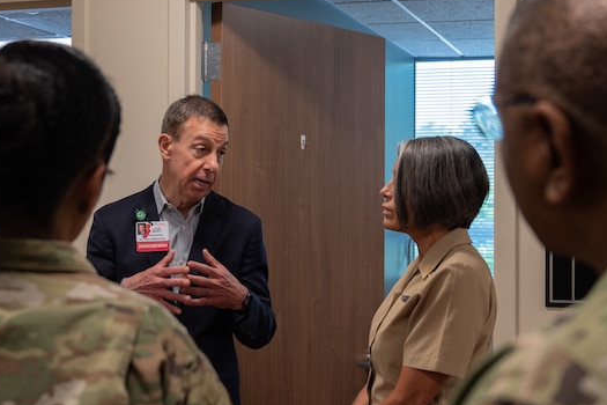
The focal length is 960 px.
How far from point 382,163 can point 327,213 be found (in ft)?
1.62

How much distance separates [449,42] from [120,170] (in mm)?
3418

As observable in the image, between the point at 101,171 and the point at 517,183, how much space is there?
54 cm

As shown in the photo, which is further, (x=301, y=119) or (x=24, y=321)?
(x=301, y=119)

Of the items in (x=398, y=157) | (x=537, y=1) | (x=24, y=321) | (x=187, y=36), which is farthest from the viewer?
(x=187, y=36)

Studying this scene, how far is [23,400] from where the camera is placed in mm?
998

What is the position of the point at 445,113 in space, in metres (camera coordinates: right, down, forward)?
(1.00, -0.62, 6.78)

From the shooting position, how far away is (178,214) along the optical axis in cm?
279

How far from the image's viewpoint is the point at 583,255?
78 centimetres

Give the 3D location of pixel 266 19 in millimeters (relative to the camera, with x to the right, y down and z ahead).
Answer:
(-132, -654, 3479)

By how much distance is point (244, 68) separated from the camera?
3.38 m

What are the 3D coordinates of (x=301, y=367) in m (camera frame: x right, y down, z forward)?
(-0.01, 0.61, 3.54)

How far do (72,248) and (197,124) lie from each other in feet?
5.55

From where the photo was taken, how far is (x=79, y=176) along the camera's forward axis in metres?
1.11

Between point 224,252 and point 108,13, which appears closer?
point 224,252

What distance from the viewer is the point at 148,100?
3210mm

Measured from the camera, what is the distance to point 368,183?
3882mm

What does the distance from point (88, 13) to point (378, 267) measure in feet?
4.90

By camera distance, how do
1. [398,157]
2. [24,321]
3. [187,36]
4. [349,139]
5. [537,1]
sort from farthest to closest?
1. [349,139]
2. [187,36]
3. [398,157]
4. [24,321]
5. [537,1]

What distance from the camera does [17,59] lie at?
1.08 m

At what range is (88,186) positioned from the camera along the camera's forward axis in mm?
1128

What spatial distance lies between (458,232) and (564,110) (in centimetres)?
159

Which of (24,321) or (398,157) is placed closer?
(24,321)
